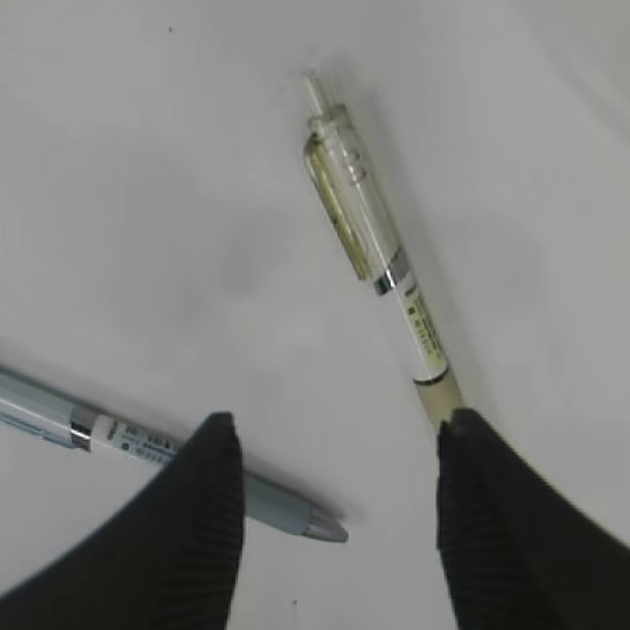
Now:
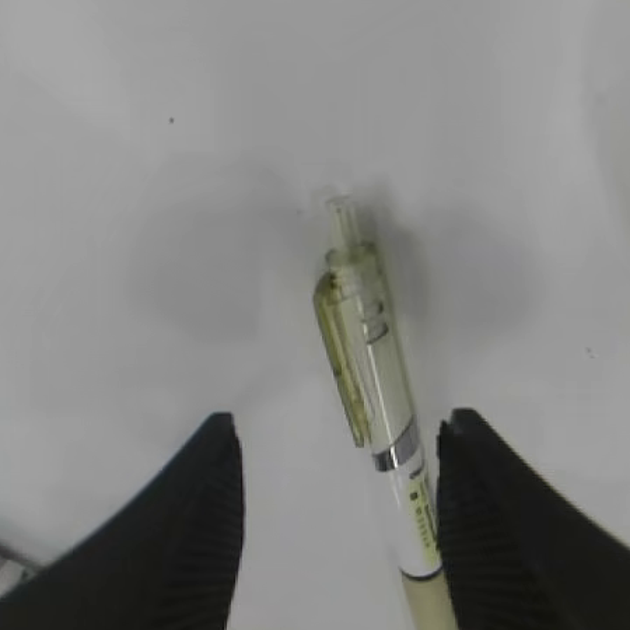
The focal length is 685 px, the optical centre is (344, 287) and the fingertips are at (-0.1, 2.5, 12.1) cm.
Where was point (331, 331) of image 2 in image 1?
[324, 185]
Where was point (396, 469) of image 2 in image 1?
[394, 289]
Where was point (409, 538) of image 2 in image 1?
[412, 348]
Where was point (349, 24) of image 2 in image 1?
out of view
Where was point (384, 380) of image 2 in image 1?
[371, 214]
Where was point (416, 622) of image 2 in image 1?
[430, 417]
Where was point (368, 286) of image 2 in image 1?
[344, 139]
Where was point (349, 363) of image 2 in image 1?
[343, 212]
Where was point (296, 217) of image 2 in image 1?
[278, 93]
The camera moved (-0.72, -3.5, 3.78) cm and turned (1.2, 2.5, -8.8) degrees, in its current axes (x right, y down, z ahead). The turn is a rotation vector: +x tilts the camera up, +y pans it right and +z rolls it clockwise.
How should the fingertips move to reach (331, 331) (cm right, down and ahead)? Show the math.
Match in image 1: (324, 185)
Lens distortion: small
Without the rotation = (324, 185) rotated by (-1.2, -2.5, 8.8) degrees = (309, 195)
Shift in y = 195 − 331 = -136 px
Pixels from centre = 195 − 287 = -92 px
Depth = (focal length × move down − pixels from centre × move ahead) ÷ shift = (685 × (-3.5) − (-92) × 3.78) ÷ (-136) = (-2397.5 − (-347.76)) ÷ (-136) = -2049.74 ÷ (-136) = 15.1 cm
Right of the camera = (x − centre x) × depth ÷ focal length = (331 − 344) × 15.1 ÷ 685 = -0.3 cm
Down from the camera = (y − centre y) × depth ÷ focal length = (331 − 287) × 15.1 ÷ 685 = 1.0 cm
From the fingertips = (right, down, depth) − fingertips = (-0.3, 1.0, 15.1) − (-0.1, 2.5, 12.1) = (-0.2, -1.5, 3.0) cm
If I closed now, would that point be between the fingertips? no
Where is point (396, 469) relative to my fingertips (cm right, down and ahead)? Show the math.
Match in image 1: (394, 289)
Lens distortion: small
Without the rotation = (394, 289) rotated by (-1.2, -2.5, 8.8) degrees = (362, 309)
Shift in y = 309 − 469 = -160 px
Pixels from centre = 309 − 287 = 22 px
Depth = (focal length × move down − pixels from centre × move ahead) ÷ shift = (685 × (-3.5) − 22 × 3.78) ÷ (-160) = (-2397.5 − 83.16) ÷ (-160) = -2480.66 ÷ (-160) = 15.5 cm
Right of the camera = (x − centre x) × depth ÷ focal length = (396 − 344) × 15.5 ÷ 685 = 1.2 cm
Down from the camera = (y − centre y) × depth ÷ focal length = (469 − 287) × 15.5 ÷ 685 = 4.1 cm
From the fingertips = (right, down, depth) − fingertips = (1.2, 4.1, 15.5) − (-0.1, 2.5, 12.1) = (1.3, 1.6, 3.4) cm
If I closed now, would that point be between the fingertips? no
